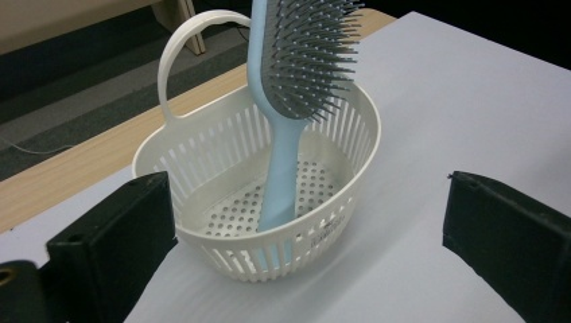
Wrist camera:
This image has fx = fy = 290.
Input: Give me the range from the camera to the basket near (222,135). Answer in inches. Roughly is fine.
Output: around 9 inches
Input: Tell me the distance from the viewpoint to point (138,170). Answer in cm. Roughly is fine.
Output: around 18 centimetres
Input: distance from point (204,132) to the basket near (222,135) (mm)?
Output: around 18 millimetres
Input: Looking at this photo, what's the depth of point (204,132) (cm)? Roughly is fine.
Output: around 22 centimetres
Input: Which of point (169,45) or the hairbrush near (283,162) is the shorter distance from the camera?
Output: point (169,45)
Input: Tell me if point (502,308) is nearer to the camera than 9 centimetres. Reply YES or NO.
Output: NO
